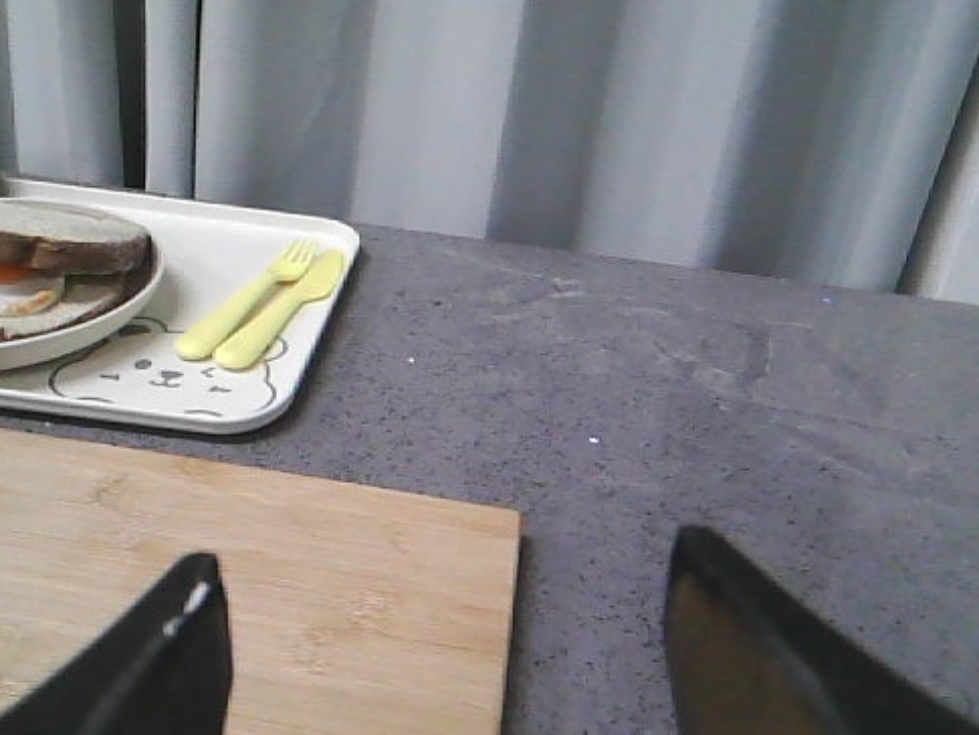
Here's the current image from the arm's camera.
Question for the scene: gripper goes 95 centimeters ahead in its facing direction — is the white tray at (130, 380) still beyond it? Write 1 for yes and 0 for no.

0

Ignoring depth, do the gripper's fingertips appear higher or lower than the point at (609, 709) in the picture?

Higher.

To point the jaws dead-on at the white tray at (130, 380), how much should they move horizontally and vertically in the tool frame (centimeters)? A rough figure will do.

Left 17 centimeters, then down 13 centimeters.

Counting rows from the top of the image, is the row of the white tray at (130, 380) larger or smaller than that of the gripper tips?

Smaller.

